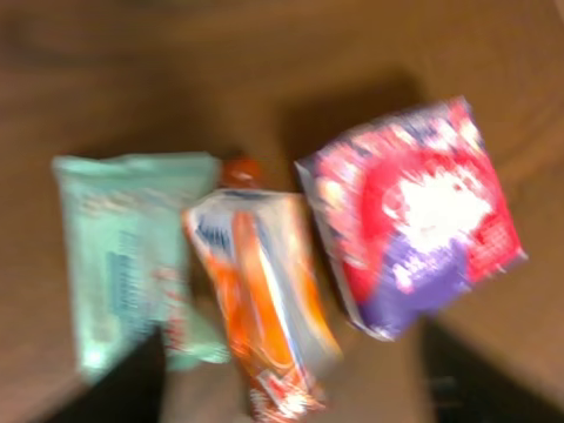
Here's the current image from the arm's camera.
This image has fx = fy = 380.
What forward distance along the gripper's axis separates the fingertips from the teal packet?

For the fingertips to be even with the teal packet, the arm must advance 11.4 cm.

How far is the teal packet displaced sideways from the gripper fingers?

In the left-right direction, the teal packet is displaced from the claw by 8.4 cm left.

